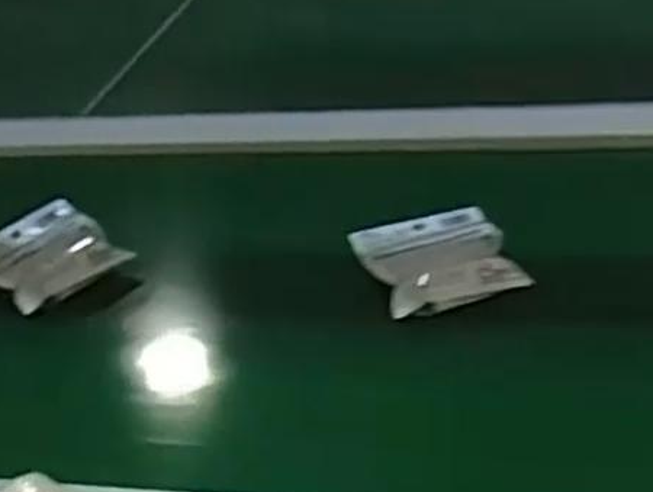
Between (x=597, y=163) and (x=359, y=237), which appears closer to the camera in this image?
(x=359, y=237)

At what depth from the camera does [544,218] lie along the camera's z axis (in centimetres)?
106.2

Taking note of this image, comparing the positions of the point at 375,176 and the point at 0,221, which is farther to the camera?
the point at 375,176

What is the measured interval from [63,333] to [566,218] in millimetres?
553

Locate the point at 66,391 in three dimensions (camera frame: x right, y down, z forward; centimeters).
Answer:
(-21.0, 11.7, 79.3)

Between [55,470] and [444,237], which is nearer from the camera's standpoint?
[444,237]

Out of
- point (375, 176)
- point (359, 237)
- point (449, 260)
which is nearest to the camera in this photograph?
point (449, 260)

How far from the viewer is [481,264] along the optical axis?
2.140ft

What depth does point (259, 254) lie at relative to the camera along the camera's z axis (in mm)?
988

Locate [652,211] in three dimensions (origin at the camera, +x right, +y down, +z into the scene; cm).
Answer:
(35.0, -3.7, 104.7)

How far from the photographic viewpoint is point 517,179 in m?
1.05

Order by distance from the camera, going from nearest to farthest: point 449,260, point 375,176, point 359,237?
point 449,260 → point 359,237 → point 375,176

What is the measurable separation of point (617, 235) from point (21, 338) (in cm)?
63.1

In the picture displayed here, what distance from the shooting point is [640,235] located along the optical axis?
105.3 cm

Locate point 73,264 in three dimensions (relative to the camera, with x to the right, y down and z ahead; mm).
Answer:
(-188, 14, 730)

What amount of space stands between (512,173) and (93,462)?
0.53 m

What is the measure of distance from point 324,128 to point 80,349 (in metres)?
0.27

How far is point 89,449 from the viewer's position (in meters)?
0.80

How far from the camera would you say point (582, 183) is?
1051 millimetres

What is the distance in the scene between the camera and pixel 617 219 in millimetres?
1055

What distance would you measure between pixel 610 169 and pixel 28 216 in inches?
23.63

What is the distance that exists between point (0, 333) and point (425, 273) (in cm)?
33.4

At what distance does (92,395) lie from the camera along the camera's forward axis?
2.664ft
